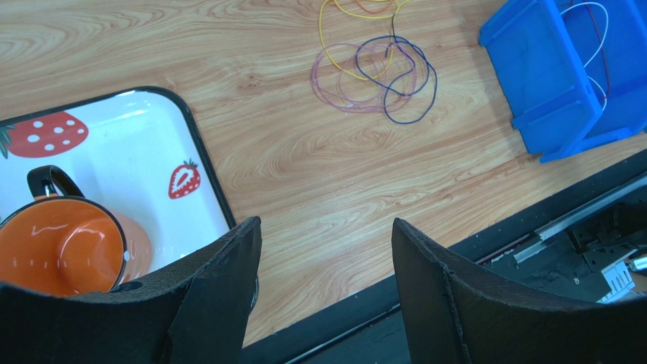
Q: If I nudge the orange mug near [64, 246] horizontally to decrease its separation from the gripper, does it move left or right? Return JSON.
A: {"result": "right"}
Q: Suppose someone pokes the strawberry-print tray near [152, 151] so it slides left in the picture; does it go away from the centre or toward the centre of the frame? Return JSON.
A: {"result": "away from the centre"}
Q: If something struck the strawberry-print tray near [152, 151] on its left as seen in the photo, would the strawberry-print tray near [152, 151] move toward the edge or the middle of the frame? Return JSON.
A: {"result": "the middle"}
